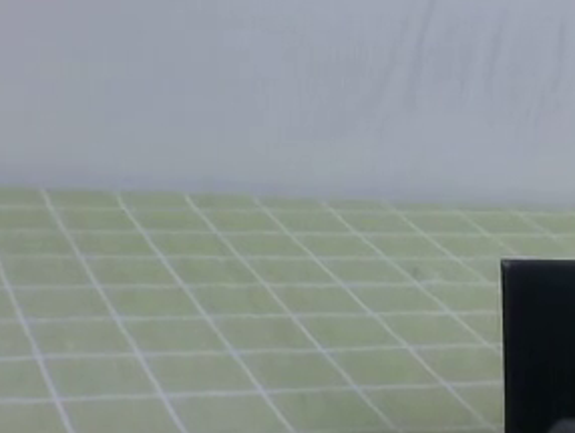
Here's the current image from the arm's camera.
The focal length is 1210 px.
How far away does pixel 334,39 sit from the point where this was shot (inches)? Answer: It's about 33.8 inches away.
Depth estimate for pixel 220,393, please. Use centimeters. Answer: Roughly 57.1 centimeters from the viewpoint.
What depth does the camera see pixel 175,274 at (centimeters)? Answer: Around 70.4 centimeters.
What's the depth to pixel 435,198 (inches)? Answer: That's 36.9 inches.
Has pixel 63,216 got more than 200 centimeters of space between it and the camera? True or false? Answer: false
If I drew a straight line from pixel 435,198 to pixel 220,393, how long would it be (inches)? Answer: I'd say 15.9 inches.
